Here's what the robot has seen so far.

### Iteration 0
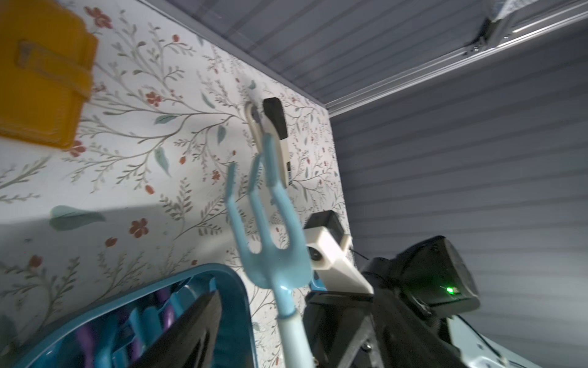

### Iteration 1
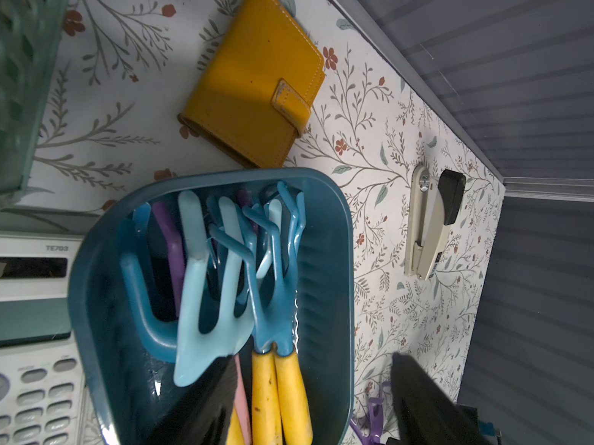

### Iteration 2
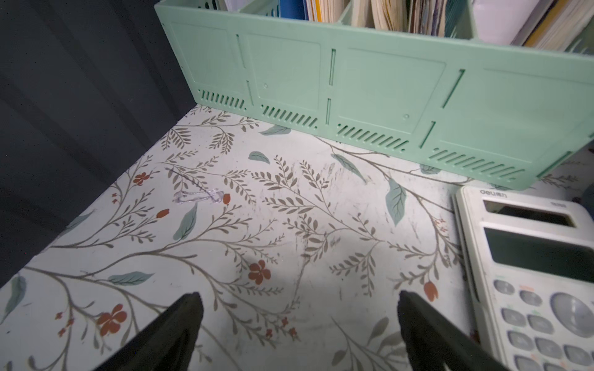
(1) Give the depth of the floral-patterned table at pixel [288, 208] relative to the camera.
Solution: ~163 mm
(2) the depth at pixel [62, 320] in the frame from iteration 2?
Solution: ~126 mm
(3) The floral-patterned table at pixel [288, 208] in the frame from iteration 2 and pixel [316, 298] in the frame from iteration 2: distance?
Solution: ~62 mm
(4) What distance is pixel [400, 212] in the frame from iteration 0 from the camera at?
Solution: ~669 mm
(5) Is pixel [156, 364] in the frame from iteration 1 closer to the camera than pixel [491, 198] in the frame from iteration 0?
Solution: yep
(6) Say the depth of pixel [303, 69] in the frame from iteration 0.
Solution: ~508 mm
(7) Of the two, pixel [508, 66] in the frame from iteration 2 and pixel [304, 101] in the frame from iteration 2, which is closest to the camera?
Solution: pixel [508, 66] in the frame from iteration 2
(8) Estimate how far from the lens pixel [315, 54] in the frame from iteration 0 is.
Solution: ~463 mm
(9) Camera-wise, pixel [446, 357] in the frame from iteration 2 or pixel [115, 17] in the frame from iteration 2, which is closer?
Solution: pixel [446, 357] in the frame from iteration 2
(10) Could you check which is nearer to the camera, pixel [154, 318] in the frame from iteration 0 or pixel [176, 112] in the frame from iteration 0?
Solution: pixel [154, 318] in the frame from iteration 0
